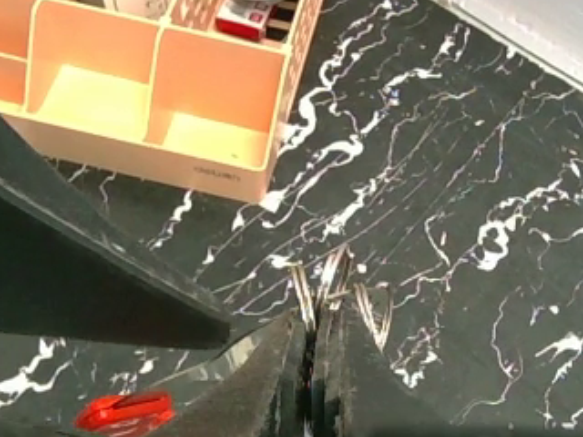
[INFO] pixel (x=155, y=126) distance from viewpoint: 49.9 centimetres.
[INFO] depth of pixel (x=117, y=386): 43.6 centimetres.
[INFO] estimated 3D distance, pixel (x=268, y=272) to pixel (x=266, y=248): 1.8 centimetres.
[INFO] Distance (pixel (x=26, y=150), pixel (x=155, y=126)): 35.9 centimetres.
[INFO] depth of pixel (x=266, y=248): 49.0 centimetres.
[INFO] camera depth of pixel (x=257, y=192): 49.6 centimetres.
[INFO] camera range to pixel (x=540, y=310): 47.7 centimetres.
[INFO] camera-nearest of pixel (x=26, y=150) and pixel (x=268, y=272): Pixel (x=26, y=150).
